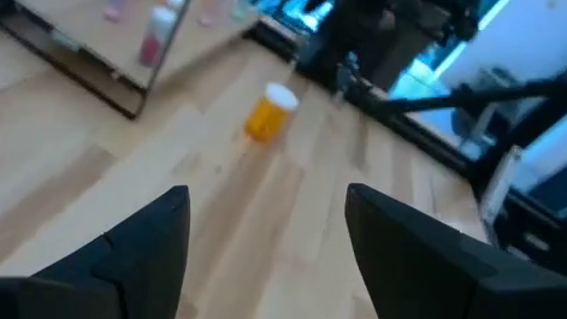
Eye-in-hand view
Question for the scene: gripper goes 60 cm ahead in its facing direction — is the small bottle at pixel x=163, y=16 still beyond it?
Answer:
nope
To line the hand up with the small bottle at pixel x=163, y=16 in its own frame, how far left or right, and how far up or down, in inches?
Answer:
left by 3.2 in, then up by 1.3 in
